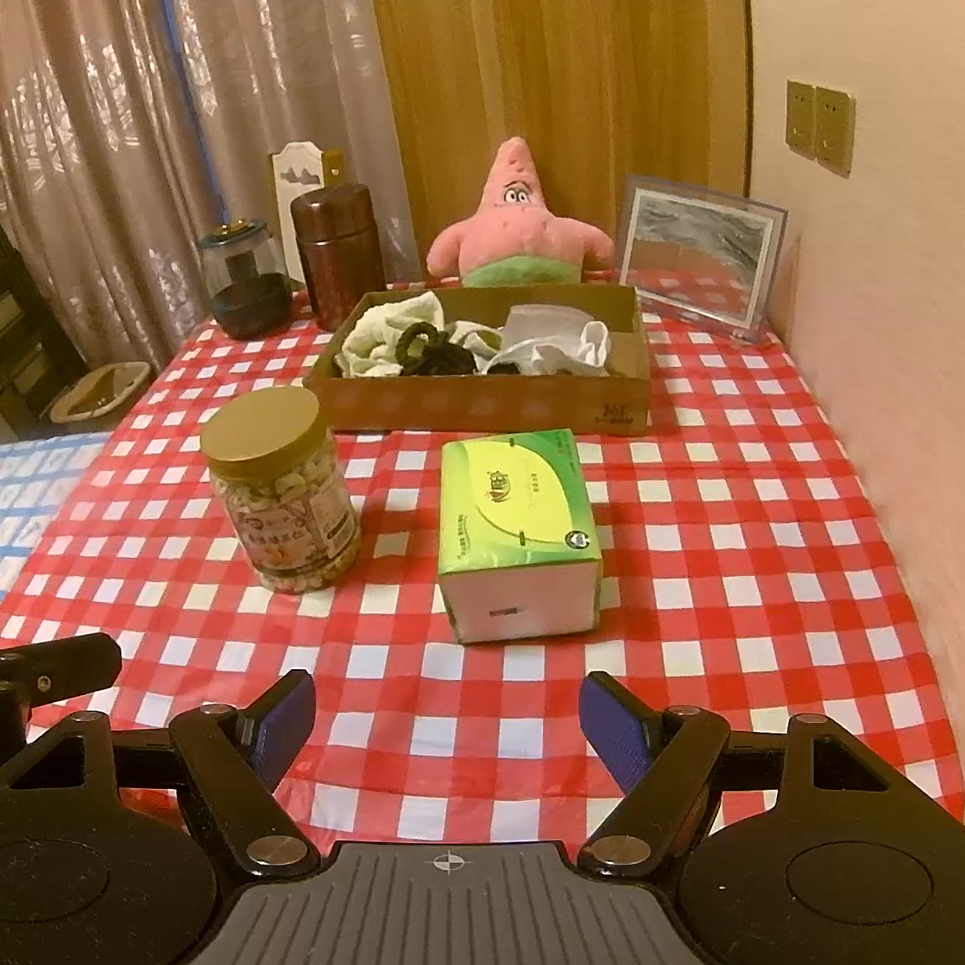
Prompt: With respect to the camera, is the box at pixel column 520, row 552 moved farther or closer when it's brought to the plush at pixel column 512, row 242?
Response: Farther.

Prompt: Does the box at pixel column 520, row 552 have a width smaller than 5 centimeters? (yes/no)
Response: No.

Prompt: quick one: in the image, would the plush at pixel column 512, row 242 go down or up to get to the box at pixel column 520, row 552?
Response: Down.

